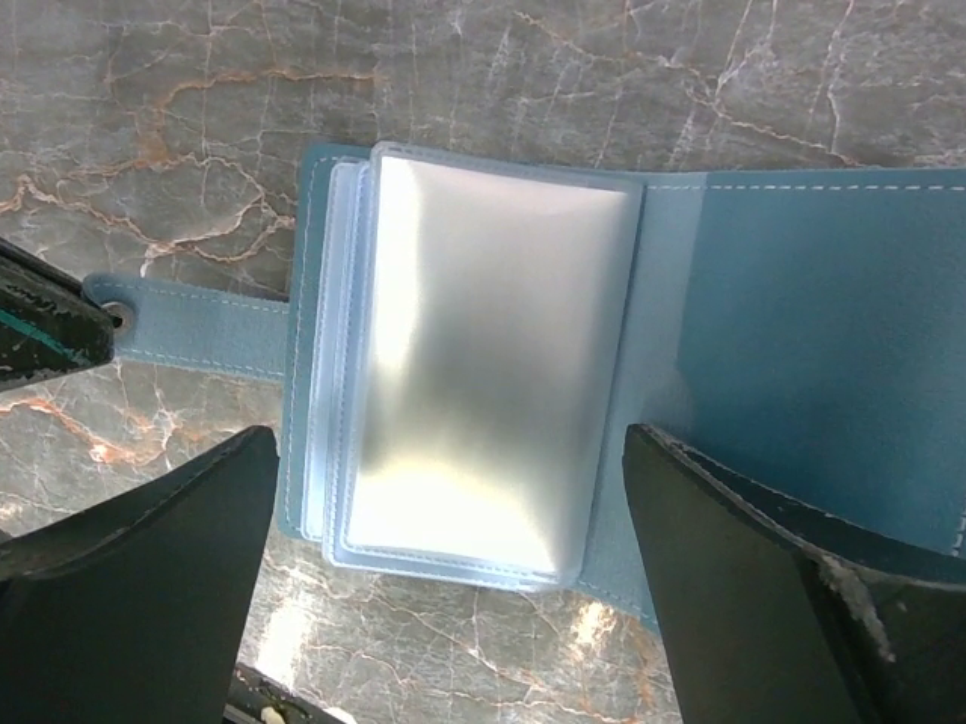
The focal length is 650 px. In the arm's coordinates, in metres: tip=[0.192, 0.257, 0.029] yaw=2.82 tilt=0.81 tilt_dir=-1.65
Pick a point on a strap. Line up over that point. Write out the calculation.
Strap: pixel (203, 331)
Going straight down, the gripper lands at: (451, 438)
Error right in the image ≈ -0.070 m
Error up in the image ≈ 0.023 m
Image right, in the arm's axes = (cos(yaw), sin(yaw)) = (cos(2.82), sin(2.82)) = (-0.949, 0.316)
Image up, in the arm's axes = (-sin(yaw), cos(yaw)) = (-0.316, -0.949)
Move = error right * image right + error up * image up = -0.070 * (-0.949, 0.316) + 0.023 * (-0.316, -0.949) = (0.059, -0.044) m
Target = tip + move = (0.192, 0.257) + (0.059, -0.044) = (0.251, 0.213) m
Length of the move = sqrt(0.059^2 + (-0.044)^2) = 0.074 m
Lined up before the move (within 0.02 m)? 0.074 >= 0.02, so no
